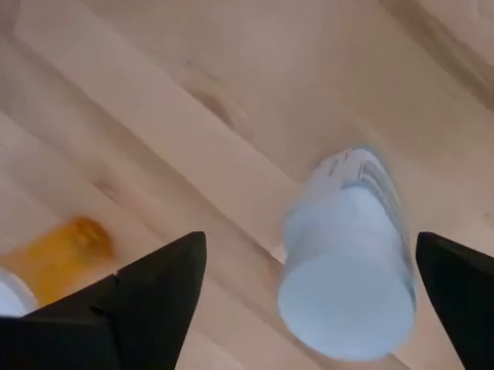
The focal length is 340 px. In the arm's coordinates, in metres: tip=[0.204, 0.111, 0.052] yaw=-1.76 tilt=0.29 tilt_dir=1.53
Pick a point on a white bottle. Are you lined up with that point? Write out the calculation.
White bottle: pixel (348, 269)
Going straight down, the gripper lands at: (315, 243)
Error right in the image ~ 0.012 m
Error up in the image ~ 0.007 m (measured parallel to the ground, though from here the point appears below the landing spot)
Image right, in the arm's axes = (cos(yaw), sin(yaw)) = (cos(-1.76), sin(-1.76)) = (-0.188, -0.982)
Image up, in the arm's axes = (-sin(yaw), cos(yaw)) = (0.982, -0.188)
Move = error right * image right + error up * image up = 0.012 * (-0.188, -0.982) + 0.007 * (0.982, -0.188) = (0.005, -0.013) m
New position = tip + move = (0.204, 0.111) + (0.005, -0.013) = (0.209, 0.098) m
Length of the move = sqrt(0.005**2 + (-0.013)**2) = 0.014 m
Lined up (within 0.02 m)? 0.014 < 0.02, so yes
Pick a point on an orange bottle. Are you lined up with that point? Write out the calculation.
Orange bottle: pixel (51, 259)
Going straight down, the gripper lands at: (315, 243)
Error right in the image ~ -0.157 m
Error up in the image ~ -0.052 m
Image right, in the arm's axes = (cos(yaw), sin(yaw)) = (cos(-1.76), sin(-1.76)) = (-0.188, -0.982)
Image up, in the arm's axes = (-sin(yaw), cos(yaw)) = (0.982, -0.188)
Move = error right * image right + error up * image up = -0.157 * (-0.188, -0.982) + (-0.052) * (0.982, -0.188) = (-0.022, 0.164) m
New position = tip + move = (0.204, 0.111) + (-0.022, 0.164) = (0.182, 0.275) m
Length of the move = sqrt((-0.022)**2 + 0.164**2) = 0.165 m
Lined up (within 0.02 m)? 0.165 >= 0.02, so no
